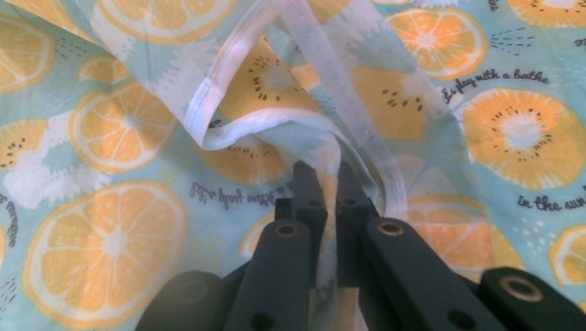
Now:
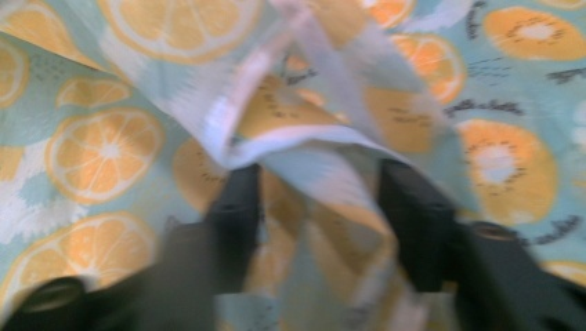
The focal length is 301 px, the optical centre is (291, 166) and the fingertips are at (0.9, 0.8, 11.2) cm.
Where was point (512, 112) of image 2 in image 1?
[537, 80]
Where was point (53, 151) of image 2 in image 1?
[76, 121]
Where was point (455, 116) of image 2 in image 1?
[478, 86]
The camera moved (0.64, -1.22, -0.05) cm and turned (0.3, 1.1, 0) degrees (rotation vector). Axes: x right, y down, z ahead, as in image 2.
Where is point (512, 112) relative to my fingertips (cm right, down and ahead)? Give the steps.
Same point in image 1: (537, 80)
Lens distortion: small
Corrected for the turn = (537, 80) rotated by (-0.3, -1.1, 0) degrees = (527, 83)
Shift in y = 83 - 112 = -29 px
Pixels from centre = 83 - 166 = -83 px
Depth = (focal length * move down - pixels from centre * move ahead) / shift = (301 * (-1.22) - (-83) * (-0.05)) / (-29) = (-367.22 - 4.15) / (-29) = -371.37 / (-29) = 12.8 cm
Right of the camera = (x - centre x) * depth / focal length = (512 - 291) * 12.8 / 301 = 9.4 cm
Down from the camera = (y - centre y) * depth / focal length = (112 - 166) * 12.8 / 301 = -2.3 cm
Offset = (right, down, depth) - fingertips = (9.4, -2.3, 12.8) - (0.9, 0.8, 11.2) = (8.5, -3.1, 1.6) cm
Would closing now pinch that exact spot? no
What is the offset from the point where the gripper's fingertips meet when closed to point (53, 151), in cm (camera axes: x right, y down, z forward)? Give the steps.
Same point in image 1: (76, 121)
Lens distortion: small
Corrected for the turn = (76, 121) rotated by (-0.3, -1.1, 0) degrees = (67, 122)
Shift in y = 122 - 151 = -29 px
Pixels from centre = 122 - 166 = -44 px
Depth = (focal length * move down - pixels from centre * move ahead) / shift = (301 * (-1.22) - (-44) * (-0.05)) / (-29) = (-367.22 - 2.2) / (-29) = -369.42 / (-29) = 12.7 cm
Right of the camera ~ -10.2 cm
Down from the camera ~ -0.6 cm
Offset = (right, down, depth) - fingertips = (-10.2, -0.6, 12.7) - (0.9, 0.8, 11.2) = (-11.1, -1.4, 1.5) cm
Would closing now pinch that exact spot? no
